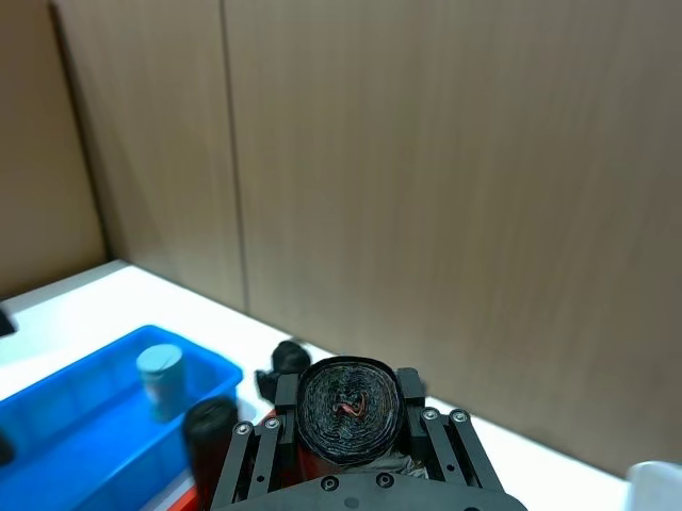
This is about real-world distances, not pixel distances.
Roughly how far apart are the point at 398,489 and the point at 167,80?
644 mm

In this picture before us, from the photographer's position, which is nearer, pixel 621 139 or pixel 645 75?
pixel 645 75

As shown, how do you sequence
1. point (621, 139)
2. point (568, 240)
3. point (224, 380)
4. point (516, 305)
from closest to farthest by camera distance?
point (621, 139)
point (568, 240)
point (516, 305)
point (224, 380)

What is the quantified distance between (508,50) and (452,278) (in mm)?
233

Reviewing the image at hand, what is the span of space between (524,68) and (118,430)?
568mm

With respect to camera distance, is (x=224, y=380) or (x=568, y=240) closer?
(x=568, y=240)

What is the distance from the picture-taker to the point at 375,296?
21.30 inches

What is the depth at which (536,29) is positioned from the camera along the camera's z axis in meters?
0.345

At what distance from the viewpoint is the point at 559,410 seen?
45.6 cm

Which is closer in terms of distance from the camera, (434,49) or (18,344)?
(434,49)

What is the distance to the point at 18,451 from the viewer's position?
43.6 cm

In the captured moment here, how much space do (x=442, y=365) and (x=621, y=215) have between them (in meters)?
0.263

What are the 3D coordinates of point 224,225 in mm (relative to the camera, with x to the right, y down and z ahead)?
(-179, -48, 653)

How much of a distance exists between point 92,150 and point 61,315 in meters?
0.308

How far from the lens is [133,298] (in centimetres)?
74.5

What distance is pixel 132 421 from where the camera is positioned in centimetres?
49.7

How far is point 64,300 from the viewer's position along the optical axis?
73.2 centimetres

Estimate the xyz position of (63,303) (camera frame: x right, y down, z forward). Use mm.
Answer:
(-478, 83, 721)

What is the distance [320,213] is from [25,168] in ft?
1.792

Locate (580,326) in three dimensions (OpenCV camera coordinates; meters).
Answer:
(0.238, 0.069, 0.411)

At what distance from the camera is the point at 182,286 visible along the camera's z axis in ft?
2.567

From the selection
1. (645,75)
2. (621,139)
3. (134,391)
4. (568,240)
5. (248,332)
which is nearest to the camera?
(645,75)

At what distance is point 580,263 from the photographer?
391 millimetres
